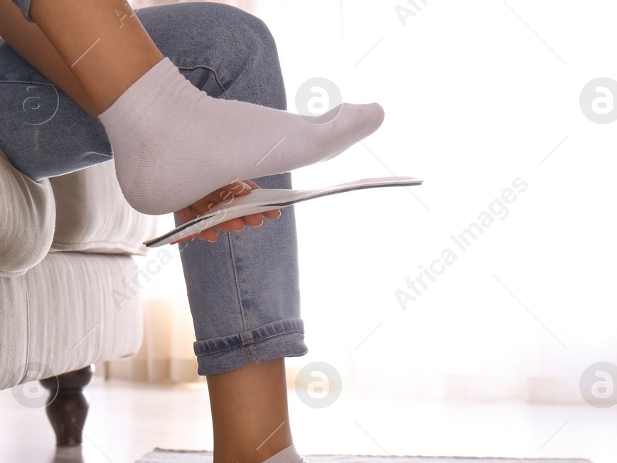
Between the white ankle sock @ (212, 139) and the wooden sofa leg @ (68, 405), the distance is 84.6 cm.
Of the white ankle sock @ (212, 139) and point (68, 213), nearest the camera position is the white ankle sock @ (212, 139).
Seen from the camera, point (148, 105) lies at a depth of 95.1 cm.
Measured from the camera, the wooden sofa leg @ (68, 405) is 170.2 cm away.
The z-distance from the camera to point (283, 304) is 107.0 cm.
